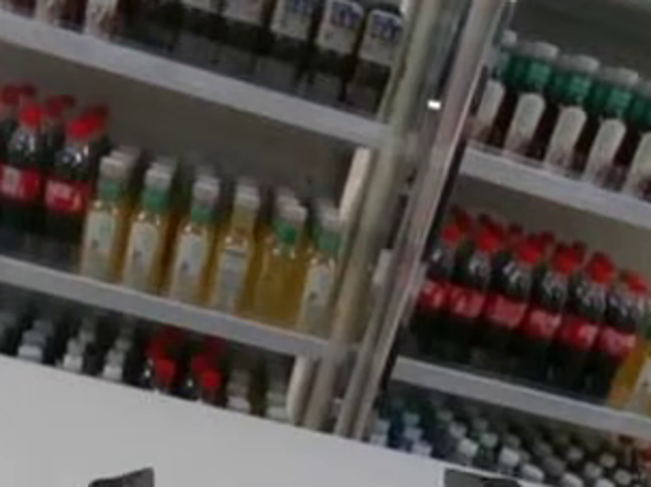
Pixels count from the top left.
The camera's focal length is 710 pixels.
The surface at (x=574, y=346) is how far from the camera? Report lengths in centimeters. About 127cm.
camera to the surface at (x=142, y=352) distance pls
Report lengths in centimeters. About 125cm.
State how much farther from the camera the surface at (x=574, y=307) is than the surface at (x=50, y=200). Report lengths in centimeters. About 18cm.
I'd like the distance from the camera to the surface at (x=254, y=279). Report lengths in centimeters. About 117cm.
Is the surface at (x=121, y=161) farther from the camera than the surface at (x=269, y=179), or is it the other way around? The surface at (x=269, y=179).
Measure how far the surface at (x=50, y=200) and the surface at (x=121, y=161) are from each other. Report lengths in centimeters. About 13cm.
Measure the straight-line distance from the surface at (x=574, y=346) to the surface at (x=574, y=307). Report lengths in centimeters. About 7cm.
